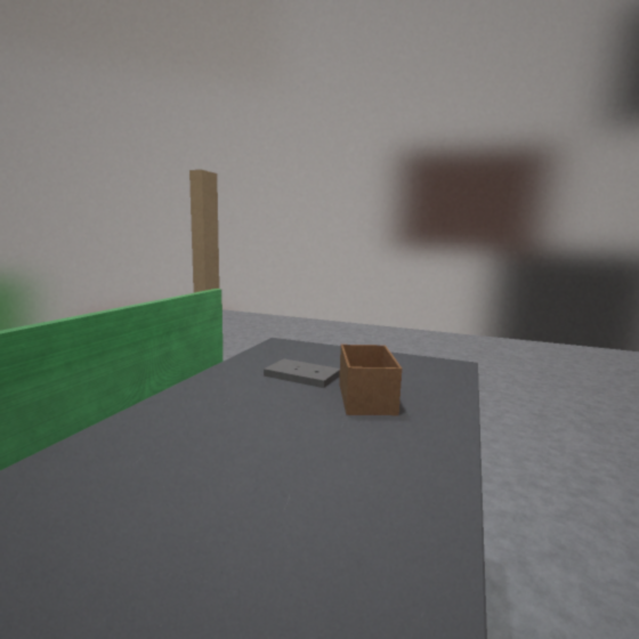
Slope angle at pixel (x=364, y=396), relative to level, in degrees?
90
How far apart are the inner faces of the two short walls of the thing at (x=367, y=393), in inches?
5
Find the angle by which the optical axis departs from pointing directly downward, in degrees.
78
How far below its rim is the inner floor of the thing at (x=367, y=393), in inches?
3
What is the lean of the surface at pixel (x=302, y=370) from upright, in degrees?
89
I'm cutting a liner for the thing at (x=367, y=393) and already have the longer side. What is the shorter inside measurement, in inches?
3
